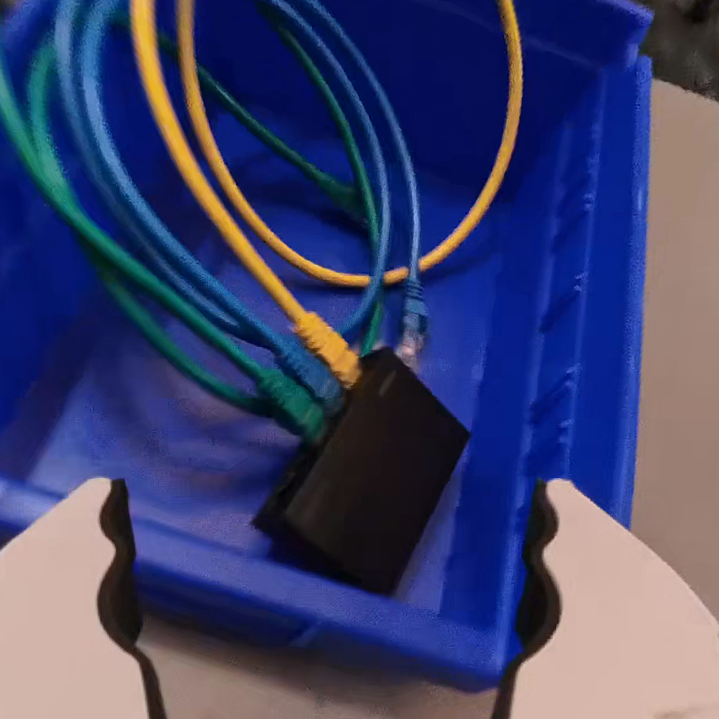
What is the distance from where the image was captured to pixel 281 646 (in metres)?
0.22

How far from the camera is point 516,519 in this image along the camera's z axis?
0.22 meters

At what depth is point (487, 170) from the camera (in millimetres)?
393

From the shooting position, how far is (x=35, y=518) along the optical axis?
182mm

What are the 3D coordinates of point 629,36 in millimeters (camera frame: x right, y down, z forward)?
(116, -131, 337)

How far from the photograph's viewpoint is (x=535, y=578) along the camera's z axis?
9.6 centimetres

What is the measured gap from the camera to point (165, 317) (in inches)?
11.74

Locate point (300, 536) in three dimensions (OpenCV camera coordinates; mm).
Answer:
(-20, 62, 212)

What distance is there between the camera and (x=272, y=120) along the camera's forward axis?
0.40 m

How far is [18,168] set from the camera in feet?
0.77

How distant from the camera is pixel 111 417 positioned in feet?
0.87
